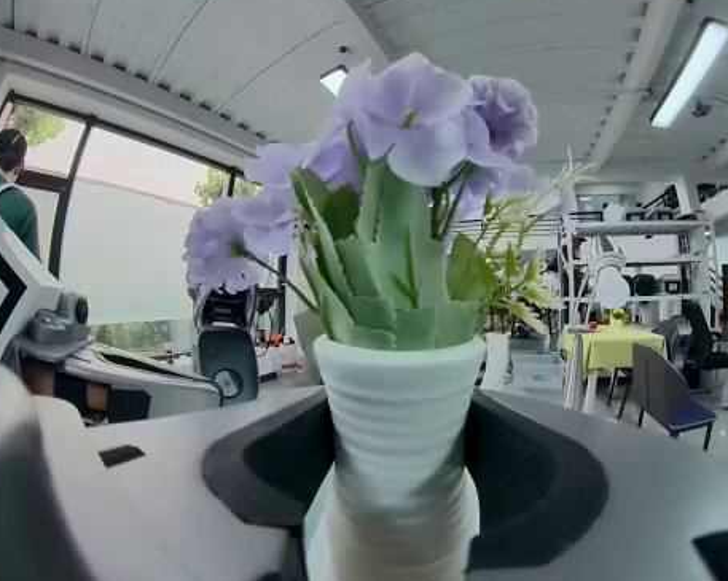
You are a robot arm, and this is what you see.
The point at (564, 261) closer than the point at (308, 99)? No.
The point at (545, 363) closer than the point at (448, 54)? No.
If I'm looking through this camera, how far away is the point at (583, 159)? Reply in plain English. The point at (583, 159) sits about 207 cm away.
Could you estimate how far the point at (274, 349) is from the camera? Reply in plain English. The depth is 283 cm.
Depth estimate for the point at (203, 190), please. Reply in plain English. About 247 cm from the camera.
